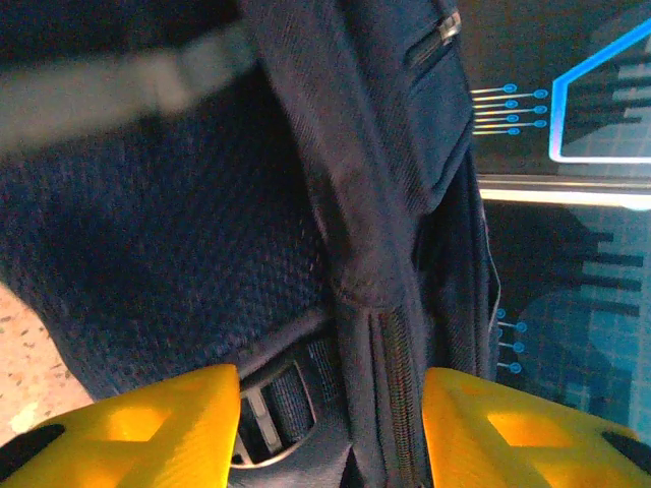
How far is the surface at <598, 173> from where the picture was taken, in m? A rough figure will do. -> 0.70
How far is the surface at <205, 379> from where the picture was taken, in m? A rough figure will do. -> 0.08
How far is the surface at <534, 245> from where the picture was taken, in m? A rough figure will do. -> 0.76
